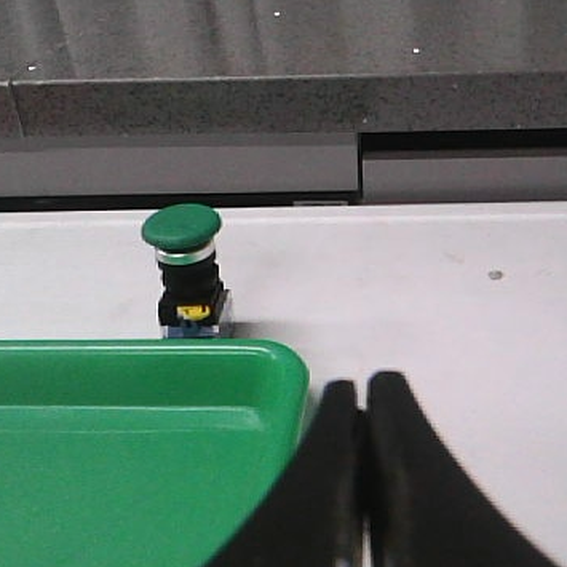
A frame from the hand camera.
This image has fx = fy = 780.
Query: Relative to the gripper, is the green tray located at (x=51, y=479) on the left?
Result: Yep.
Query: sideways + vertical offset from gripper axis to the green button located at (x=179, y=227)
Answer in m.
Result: Left: 0.090 metres and down: 0.064 metres.
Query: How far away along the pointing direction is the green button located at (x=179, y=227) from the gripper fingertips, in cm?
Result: 25.4 centimetres.
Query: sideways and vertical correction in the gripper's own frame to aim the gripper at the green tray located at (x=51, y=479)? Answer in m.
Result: Left: 0.136 metres and down: 0.153 metres.
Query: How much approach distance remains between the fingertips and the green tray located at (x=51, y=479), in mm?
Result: 181 millimetres.
